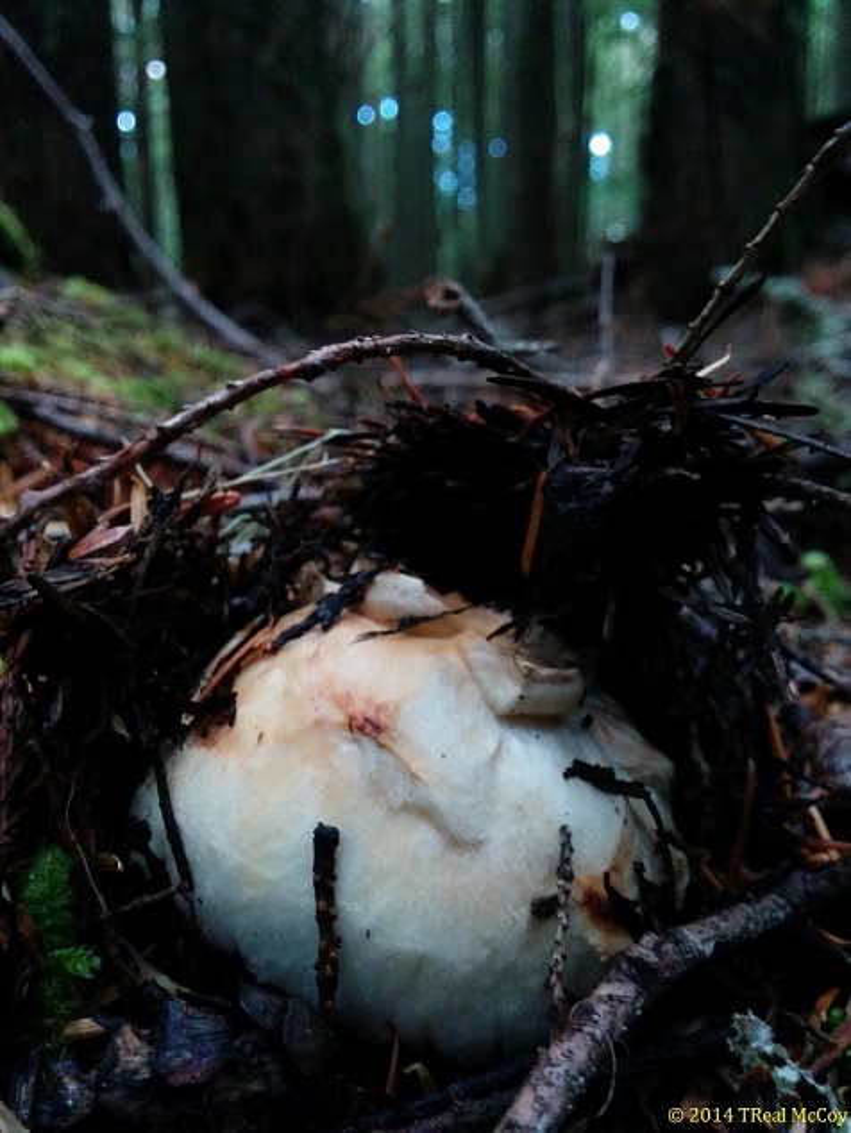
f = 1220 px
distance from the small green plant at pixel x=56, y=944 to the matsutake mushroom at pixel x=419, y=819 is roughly 0.065 meters
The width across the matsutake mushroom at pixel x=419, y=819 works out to 0.088 meters.
